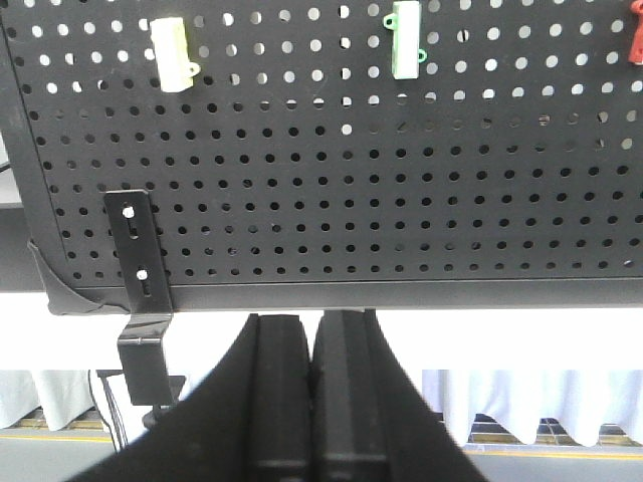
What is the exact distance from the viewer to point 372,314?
0.349 ft

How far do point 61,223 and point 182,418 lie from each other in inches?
11.94

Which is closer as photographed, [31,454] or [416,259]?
[416,259]

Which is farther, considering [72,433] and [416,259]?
[72,433]

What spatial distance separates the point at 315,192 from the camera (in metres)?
0.313

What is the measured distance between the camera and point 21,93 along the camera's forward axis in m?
0.302

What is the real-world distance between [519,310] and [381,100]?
17.2cm

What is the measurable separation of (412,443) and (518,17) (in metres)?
0.260

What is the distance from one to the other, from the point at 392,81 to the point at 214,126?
108 mm

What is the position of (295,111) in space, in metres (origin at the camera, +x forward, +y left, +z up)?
(0.293, 0.009, 0.064)

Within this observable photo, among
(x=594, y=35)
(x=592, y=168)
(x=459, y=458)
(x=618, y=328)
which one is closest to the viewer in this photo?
(x=459, y=458)

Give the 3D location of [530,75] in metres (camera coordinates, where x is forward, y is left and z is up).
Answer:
(0.277, -0.122, 0.080)

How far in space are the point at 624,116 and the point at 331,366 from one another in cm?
27.3

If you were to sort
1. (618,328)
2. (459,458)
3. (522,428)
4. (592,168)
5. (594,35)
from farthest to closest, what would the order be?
(522,428) > (618,328) > (592,168) > (594,35) > (459,458)

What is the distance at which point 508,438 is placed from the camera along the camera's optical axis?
4.150ft

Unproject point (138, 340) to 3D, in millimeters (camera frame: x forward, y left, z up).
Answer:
(331, 115, -80)

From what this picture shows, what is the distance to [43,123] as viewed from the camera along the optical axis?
308mm

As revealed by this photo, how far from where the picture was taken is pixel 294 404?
0.081 m

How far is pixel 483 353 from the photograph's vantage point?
0.321 meters

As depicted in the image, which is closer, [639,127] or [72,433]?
[639,127]

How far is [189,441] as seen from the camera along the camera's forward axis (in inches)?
2.62

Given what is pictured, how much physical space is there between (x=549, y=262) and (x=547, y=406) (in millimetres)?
1138

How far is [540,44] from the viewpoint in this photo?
27.0cm
